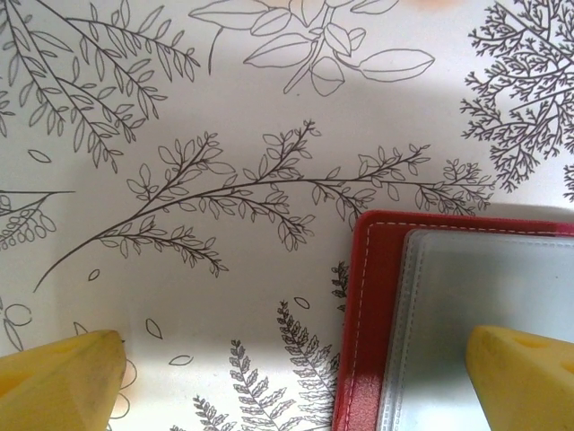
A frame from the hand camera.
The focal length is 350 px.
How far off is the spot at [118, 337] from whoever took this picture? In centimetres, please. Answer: 9.1 cm
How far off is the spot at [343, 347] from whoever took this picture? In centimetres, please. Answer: 10.1 cm
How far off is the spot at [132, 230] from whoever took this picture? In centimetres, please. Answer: 9.4 cm
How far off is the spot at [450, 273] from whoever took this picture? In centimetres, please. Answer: 9.3 cm
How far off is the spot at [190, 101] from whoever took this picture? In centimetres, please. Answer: 9.0 cm
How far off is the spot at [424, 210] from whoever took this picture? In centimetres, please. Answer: 10.0 cm
